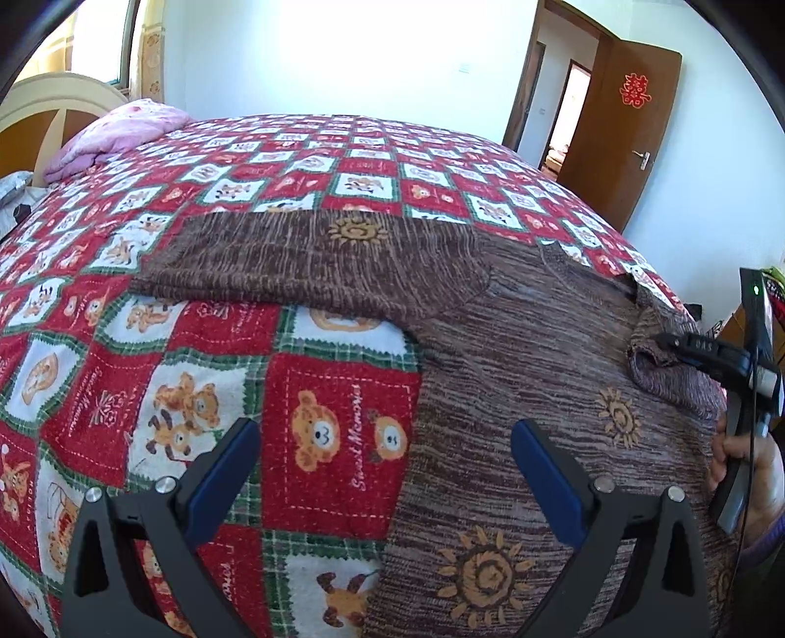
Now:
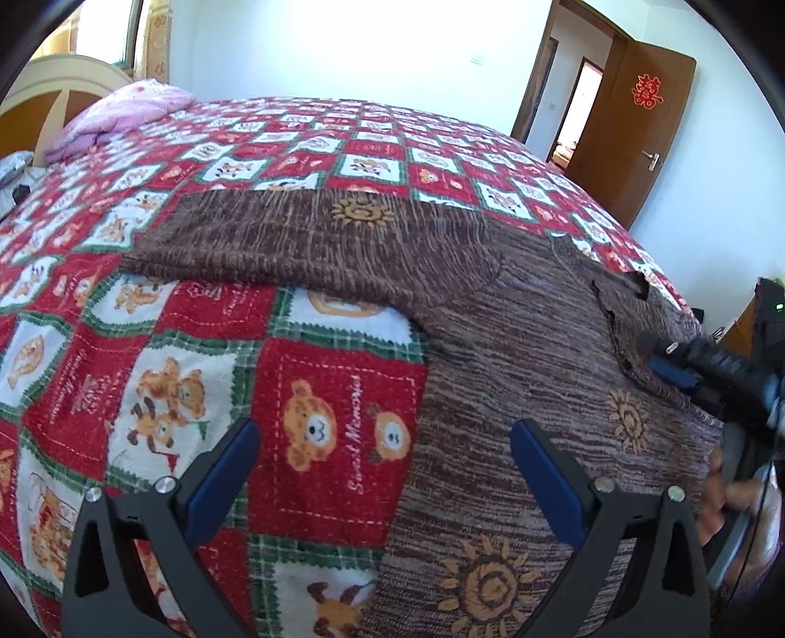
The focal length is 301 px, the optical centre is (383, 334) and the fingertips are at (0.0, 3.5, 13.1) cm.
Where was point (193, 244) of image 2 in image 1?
[199, 266]
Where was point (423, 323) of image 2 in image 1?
[416, 335]
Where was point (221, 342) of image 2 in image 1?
[231, 358]
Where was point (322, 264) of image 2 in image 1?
[321, 283]
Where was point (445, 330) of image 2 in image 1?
[436, 340]
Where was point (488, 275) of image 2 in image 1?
[478, 286]
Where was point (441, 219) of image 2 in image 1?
[433, 234]
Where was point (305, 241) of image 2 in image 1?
[305, 261]
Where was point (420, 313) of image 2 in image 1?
[413, 326]
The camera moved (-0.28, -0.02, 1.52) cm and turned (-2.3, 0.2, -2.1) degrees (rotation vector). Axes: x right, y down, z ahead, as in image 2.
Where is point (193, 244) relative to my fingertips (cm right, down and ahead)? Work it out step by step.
Match in image 1: (199, 266)
Lens distortion: too large to triangulate
Depth ≈ 20.1 cm
Right of the camera ≈ -15.5 cm
Down from the camera ≈ -7.4 cm
Offset = (right, down, depth) - fingertips = (-15.5, -7.4, 20.1) - (0.0, 3.5, 13.1) = (-15.5, -10.9, 7.0) cm
If I closed now, would that point be between the fingertips? no
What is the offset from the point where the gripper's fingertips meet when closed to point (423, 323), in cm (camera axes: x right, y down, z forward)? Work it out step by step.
Match in image 1: (416, 335)
Lens distortion: small
With the camera's turn undone = (416, 335) rotated by (2.3, -0.2, 2.1) degrees = (415, 324)
Disparity in x = 415 - 423 = -8 px, too small to triangulate
Depth ≈ 17.1 cm
Right of the camera = (x - centre x) · depth / focal length = (423 - 383) · 17.1 / 301 = 2.3 cm
Down from the camera = (y - centre y) · depth / focal length = (323 - 334) · 17.1 / 301 = -0.6 cm
Offset = (right, down, depth) - fingertips = (2.3, -0.6, 17.1) - (0.0, 3.5, 13.1) = (2.3, -4.1, 4.0) cm
If I closed now, would that point be between the fingertips? no
